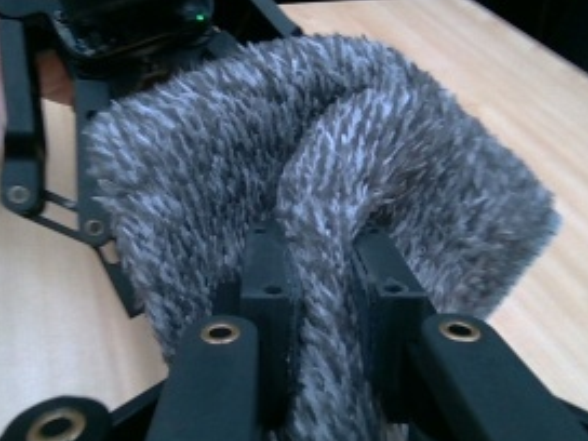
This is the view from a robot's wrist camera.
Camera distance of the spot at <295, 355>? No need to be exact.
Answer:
8cm.
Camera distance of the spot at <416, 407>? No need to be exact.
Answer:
7cm.
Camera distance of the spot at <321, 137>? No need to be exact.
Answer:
9cm.
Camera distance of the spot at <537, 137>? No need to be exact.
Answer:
41cm.
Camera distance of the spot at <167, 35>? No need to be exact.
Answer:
14cm.
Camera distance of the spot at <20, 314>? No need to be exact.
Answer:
23cm.
